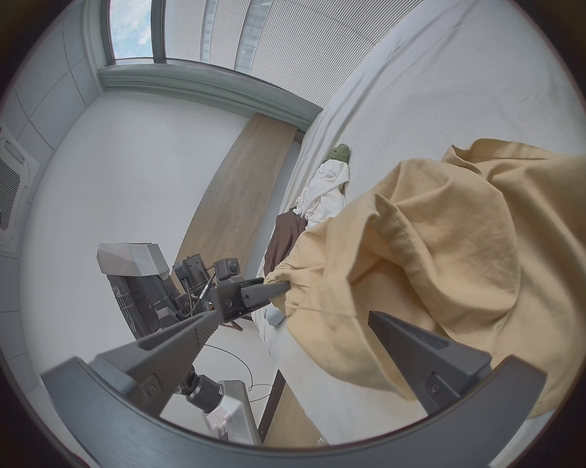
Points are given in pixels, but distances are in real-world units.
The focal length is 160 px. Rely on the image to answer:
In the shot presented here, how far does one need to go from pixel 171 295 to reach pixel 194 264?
81 millimetres

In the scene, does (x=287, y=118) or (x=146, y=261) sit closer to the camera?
(x=146, y=261)

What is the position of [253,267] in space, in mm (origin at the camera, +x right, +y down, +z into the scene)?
(-225, 192, 893)

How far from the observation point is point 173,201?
850 millimetres

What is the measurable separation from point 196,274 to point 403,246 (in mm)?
297

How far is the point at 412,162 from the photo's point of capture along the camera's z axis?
0.401 ft

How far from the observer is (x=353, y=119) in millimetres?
422

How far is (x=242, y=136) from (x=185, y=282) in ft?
3.799

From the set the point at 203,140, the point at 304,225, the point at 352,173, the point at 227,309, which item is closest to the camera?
the point at 227,309

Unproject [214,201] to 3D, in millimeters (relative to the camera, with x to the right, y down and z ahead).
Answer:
(-469, -203, 894)

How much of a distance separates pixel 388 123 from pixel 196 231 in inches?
38.34

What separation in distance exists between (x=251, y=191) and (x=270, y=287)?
2.885 ft

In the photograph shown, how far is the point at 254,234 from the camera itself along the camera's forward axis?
0.923 metres

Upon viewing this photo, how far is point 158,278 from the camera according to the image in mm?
230

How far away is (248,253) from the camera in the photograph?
892 millimetres

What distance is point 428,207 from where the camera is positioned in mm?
102

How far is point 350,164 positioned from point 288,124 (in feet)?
3.691

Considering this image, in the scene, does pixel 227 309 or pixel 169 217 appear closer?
pixel 227 309

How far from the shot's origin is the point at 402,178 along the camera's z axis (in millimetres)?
131

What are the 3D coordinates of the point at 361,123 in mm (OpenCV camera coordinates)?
(196, -310, 365)

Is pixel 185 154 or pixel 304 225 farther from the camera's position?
pixel 185 154

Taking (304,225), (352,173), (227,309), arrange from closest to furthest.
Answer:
(227,309), (352,173), (304,225)

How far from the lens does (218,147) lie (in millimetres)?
1033
